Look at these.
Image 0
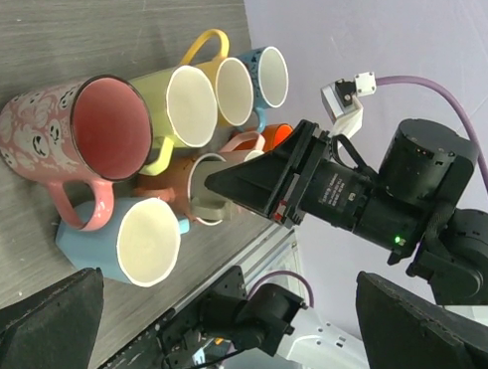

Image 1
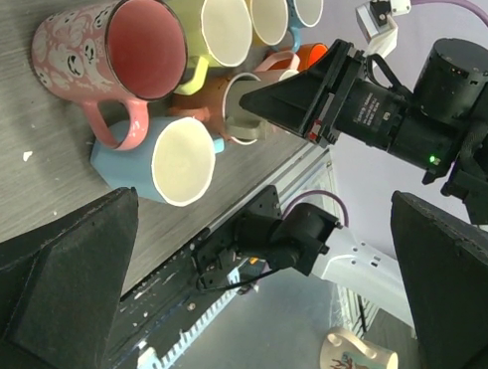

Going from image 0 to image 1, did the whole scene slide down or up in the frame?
up
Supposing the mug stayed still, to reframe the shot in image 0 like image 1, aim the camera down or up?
down
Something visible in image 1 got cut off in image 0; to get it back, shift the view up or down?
down
